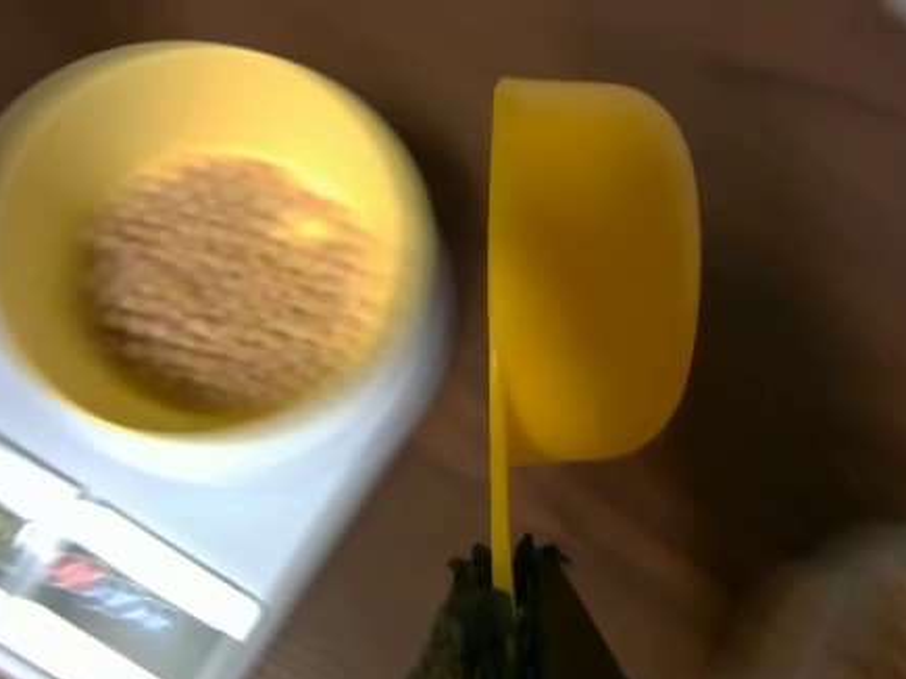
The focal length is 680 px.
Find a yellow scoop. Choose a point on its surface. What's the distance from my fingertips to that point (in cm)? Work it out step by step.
Where the fingertips would meet: at (485, 620), depth ≈ 9.5 cm
Yellow scoop: at (592, 188), depth ≈ 9.4 cm
Forward = object depth − fingertip depth = 9.4 − 9.5 = -0.1 cm
Right of the fingertips ≈ 1.5 cm
Down from the fingertips ≈ -6.0 cm
Straight-line distance = √(forward² + right² + down²) = √((-0.1)² + 1.5² + (-6.0)²) = 6.2 cm
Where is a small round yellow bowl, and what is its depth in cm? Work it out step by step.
Location: (153, 103)
Edges: (46, 383), (341, 88)
Size in the image = √((341 − 46)² + (383 − 88)²) = 417 px
Actual size ≈ 11.7 cm
Distance = focal length × actual size ÷ size in the image = 680 × 11.7 ÷ 417 = 19.1 cm
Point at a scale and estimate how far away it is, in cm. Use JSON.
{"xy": [103, 552], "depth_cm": 22.7}
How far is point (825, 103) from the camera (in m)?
0.35
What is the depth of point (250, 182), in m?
0.23
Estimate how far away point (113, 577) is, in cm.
22.6
